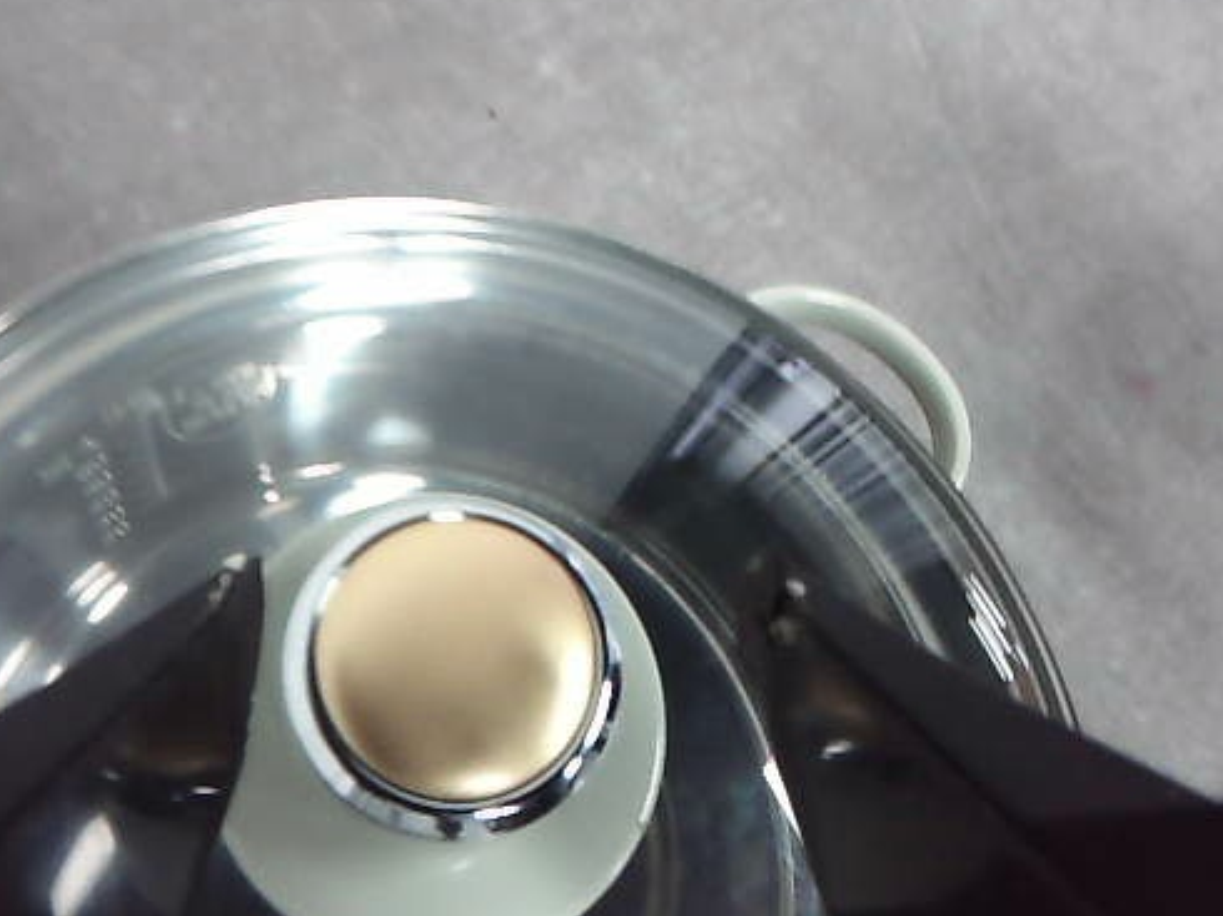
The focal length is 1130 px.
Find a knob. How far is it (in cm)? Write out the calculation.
Position in the image: (453, 667)
Endpoints: (376, 540), (540, 776)
Size in pixels = √((540 − 376)² + (776 − 540)²) = 287 px
True size ≈ 3.8 cm
Distance from the camera = focal length × true size / size in pixels = 1130 × 3.8 / 287 = 15.0 cm
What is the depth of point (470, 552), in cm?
15.9
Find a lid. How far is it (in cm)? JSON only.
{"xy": [138, 438], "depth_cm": 24.3}
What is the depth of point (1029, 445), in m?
0.41
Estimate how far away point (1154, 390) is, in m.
0.43
